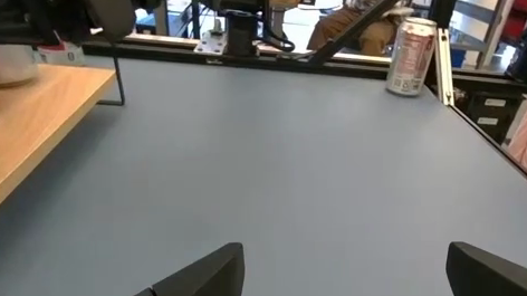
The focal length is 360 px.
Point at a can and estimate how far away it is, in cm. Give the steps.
Location: (414, 46)
Edge pixels: (404, 95), (420, 18)
Size in the image = sqrt((420 - 404)^2 + (95 - 18)^2) = 79 px
Physical size ≈ 12.9 cm
Distance = focal length * physical size / size in the image = 360 * 12.9 / 79 = 58.8 cm
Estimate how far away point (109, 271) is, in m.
0.26
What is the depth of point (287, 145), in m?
0.45
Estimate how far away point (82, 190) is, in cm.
32.8
